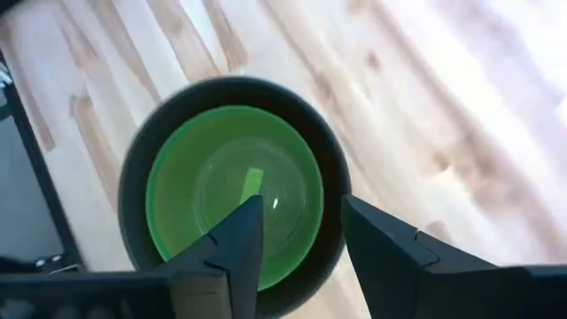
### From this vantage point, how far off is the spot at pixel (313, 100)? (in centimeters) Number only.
36.0

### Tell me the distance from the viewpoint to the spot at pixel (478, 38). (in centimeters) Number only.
34.2

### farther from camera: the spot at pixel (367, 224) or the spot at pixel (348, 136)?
spot at pixel (348, 136)

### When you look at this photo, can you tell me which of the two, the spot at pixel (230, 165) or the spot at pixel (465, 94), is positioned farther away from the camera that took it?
spot at pixel (465, 94)

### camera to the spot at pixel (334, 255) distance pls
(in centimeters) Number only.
17.0

